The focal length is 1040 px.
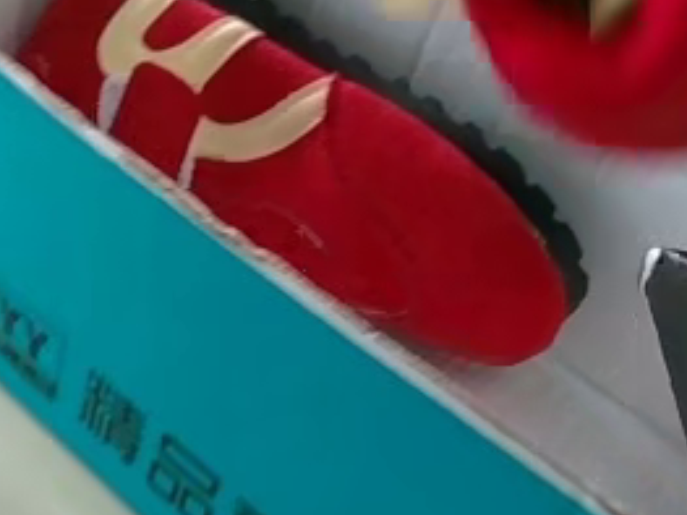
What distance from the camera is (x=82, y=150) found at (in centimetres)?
17.5

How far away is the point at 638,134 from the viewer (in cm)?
15.9

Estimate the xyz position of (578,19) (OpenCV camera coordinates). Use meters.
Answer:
(0.034, -0.035, 0.157)

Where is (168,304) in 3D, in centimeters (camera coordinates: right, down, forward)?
(-3.1, 0.8, 17.9)

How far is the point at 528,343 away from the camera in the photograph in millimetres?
245

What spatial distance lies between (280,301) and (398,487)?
0.114 ft

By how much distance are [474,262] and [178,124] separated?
7.7 cm

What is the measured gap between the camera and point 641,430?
10.80 inches

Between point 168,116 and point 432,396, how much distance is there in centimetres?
12.2

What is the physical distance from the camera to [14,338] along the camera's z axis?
0.702 ft

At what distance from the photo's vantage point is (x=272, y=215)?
0.796 ft

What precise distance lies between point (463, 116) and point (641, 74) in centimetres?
12.5

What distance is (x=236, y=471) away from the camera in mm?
187

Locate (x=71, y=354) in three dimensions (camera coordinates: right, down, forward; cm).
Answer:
(-5.5, 2.0, 20.4)

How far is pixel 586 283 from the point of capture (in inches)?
10.44

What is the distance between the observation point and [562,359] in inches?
11.17
